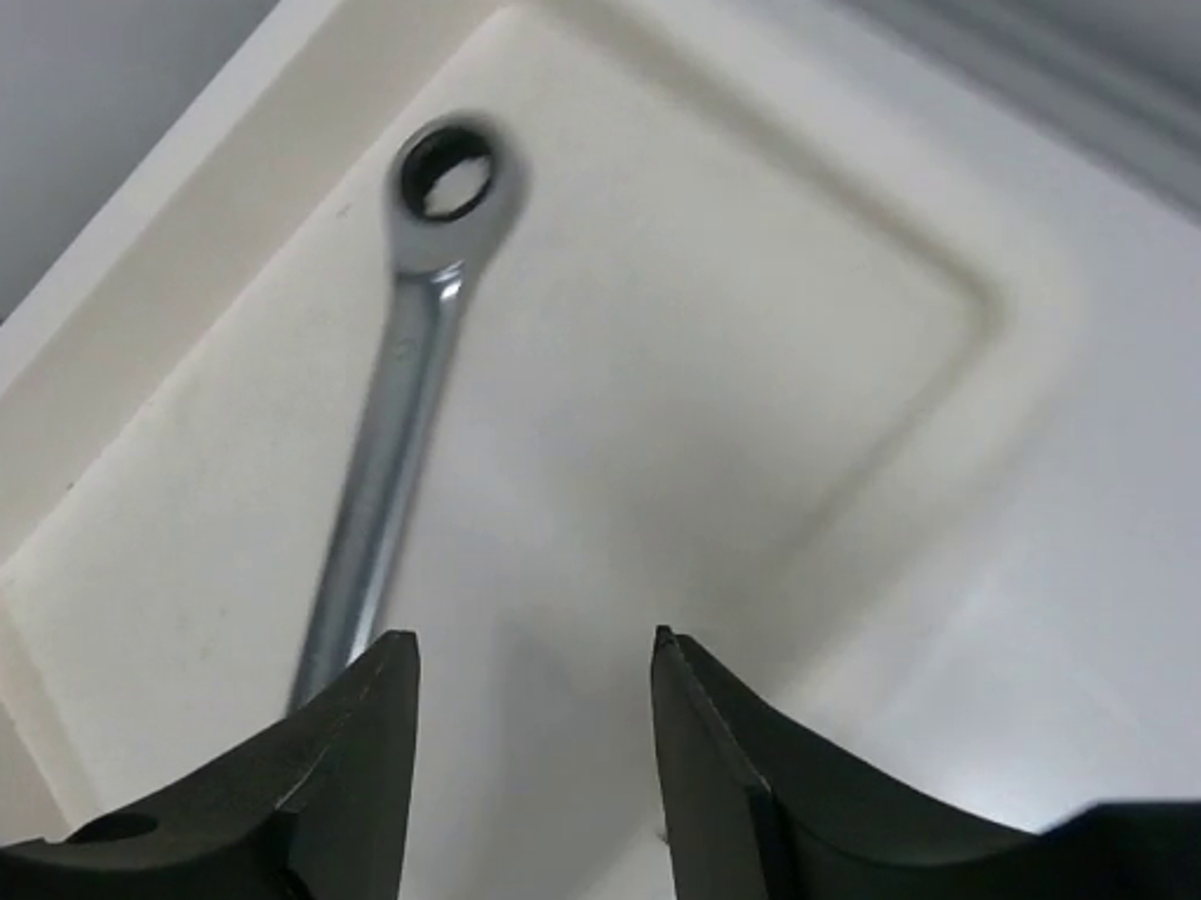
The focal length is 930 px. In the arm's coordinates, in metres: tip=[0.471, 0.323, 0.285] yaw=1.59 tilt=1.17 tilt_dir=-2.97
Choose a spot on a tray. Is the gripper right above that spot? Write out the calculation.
Tray: at (88, 360)
Spot straight below the gripper: (624, 693)
Error right in the picture ≈ -0.135 m
Error up in the picture ≈ 0.091 m
Picture right, in the arm's axes = (cos(yaw), sin(yaw)) = (cos(1.59), sin(1.59)) = (-0.019, 1.000)
Picture up, in the arm's axes = (-sin(yaw), cos(yaw)) = (-1.000, -0.019)
Move = error right · picture right + error up · picture up = -0.135 · (-0.019, 1.000) + 0.091 · (-1.000, -0.019) = (-0.088, -0.137) m
New position = tip + move = (0.471, 0.323) + (-0.088, -0.137) = (0.383, 0.186) m
Length of the move = √((-0.088)² + (-0.137)²) = 0.163 m
Lined up (within 0.02 m)? 0.163 ≥ 0.02, so no
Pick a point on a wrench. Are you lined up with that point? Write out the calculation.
Wrench: at (398, 395)
Spot straight below the gripper: (624, 693)
Error right in the picture ≈ -0.056 m
Error up in the picture ≈ 0.077 m
Picture right, in the arm's axes = (cos(yaw), sin(yaw)) = (cos(1.59), sin(1.59)) = (-0.019, 1.000)
Picture up, in the arm's axes = (-sin(yaw), cos(yaw)) = (-1.000, -0.019)
Move = error right · picture right + error up · picture up = -0.056 · (-0.019, 1.000) + 0.077 · (-1.000, -0.019) = (-0.076, -0.057) m
New position = tip + move = (0.471, 0.323) + (-0.076, -0.057) = (0.395, 0.266) m
Length of the move = √((-0.076)² + (-0.057)²) = 0.095 m
Lined up (within 0.02 m)? 0.095 ≥ 0.02, so no
